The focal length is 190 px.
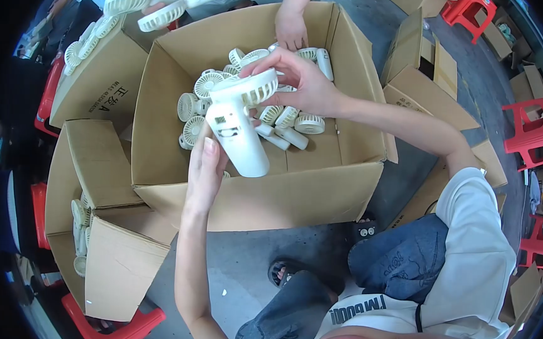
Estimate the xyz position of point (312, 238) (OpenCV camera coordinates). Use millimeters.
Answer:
(130, 224, 594)

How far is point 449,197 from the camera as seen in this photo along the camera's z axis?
0.166m

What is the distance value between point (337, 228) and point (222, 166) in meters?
0.464

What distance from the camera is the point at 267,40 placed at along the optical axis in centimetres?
52.4

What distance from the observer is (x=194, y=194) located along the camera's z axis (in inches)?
8.95

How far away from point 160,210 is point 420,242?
0.522 meters

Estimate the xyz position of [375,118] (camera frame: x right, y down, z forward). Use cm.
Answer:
(14.8, -7.4, 24.3)

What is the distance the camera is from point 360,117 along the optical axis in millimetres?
250

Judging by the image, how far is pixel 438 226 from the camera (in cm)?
17.6

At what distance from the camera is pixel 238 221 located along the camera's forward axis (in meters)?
0.432

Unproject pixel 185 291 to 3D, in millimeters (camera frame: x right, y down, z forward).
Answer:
(-147, 200, 252)

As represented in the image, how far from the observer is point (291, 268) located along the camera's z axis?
562 mm

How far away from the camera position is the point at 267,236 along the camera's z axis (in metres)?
0.595

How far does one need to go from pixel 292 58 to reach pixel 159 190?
347 millimetres

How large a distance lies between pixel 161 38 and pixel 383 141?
638 mm

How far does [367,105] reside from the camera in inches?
9.53
